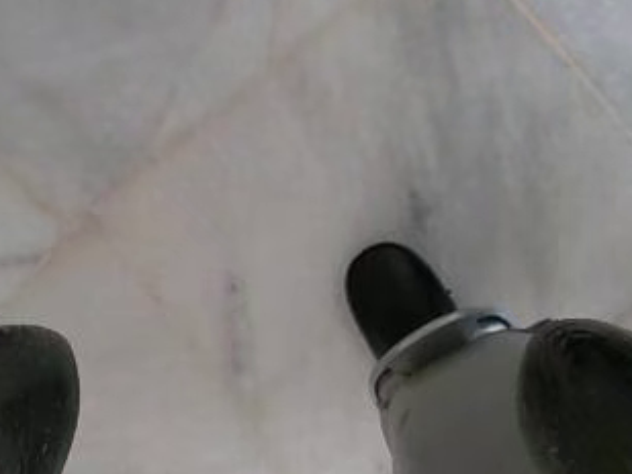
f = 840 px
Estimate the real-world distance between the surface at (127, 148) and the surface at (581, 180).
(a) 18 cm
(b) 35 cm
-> b
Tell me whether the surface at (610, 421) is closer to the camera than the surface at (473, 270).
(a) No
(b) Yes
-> b
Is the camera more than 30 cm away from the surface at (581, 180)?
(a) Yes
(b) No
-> a
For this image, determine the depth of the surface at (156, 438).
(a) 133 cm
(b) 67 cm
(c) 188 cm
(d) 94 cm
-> b
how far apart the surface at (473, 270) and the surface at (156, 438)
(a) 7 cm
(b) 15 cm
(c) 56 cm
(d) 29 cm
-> d
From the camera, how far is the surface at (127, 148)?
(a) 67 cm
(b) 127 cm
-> a
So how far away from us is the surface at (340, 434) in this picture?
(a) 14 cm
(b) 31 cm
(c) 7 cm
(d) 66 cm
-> d
